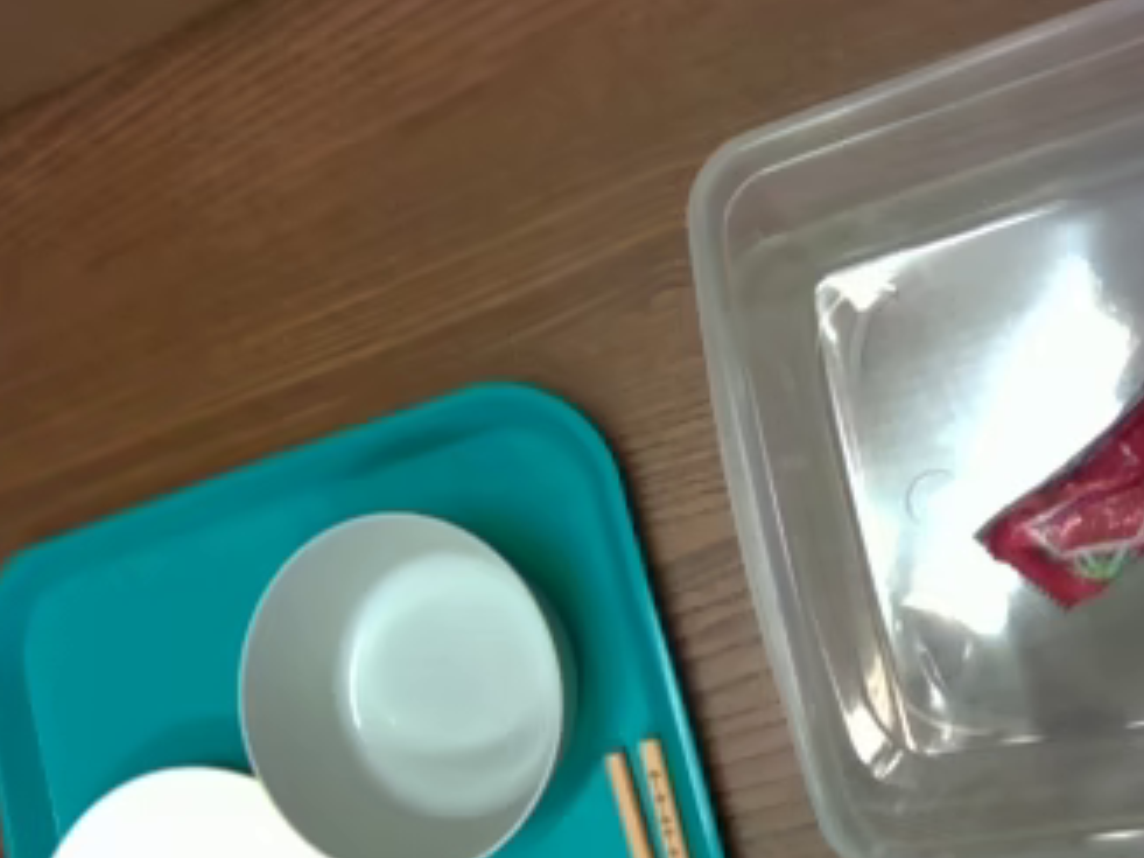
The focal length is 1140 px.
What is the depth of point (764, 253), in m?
0.369
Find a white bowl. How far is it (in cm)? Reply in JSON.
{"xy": [397, 670], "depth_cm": 41.8}
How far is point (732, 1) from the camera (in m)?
0.388
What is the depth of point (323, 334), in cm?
44.2
